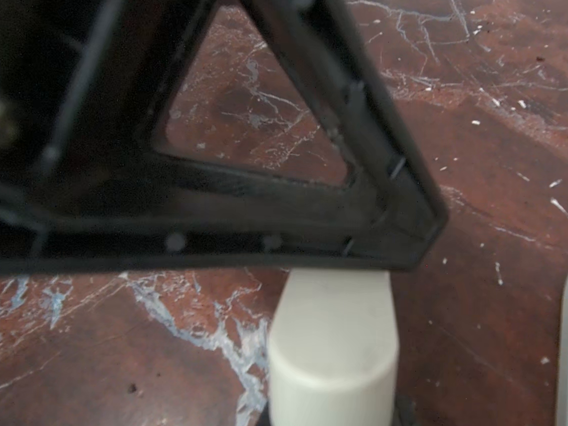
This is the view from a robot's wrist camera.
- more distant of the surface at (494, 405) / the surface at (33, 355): The surface at (33, 355).
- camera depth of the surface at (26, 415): 12.1 centimeters.
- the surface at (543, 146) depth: 13.2 centimeters.
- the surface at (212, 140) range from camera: 17.4 centimeters.
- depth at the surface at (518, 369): 9.2 centimeters.
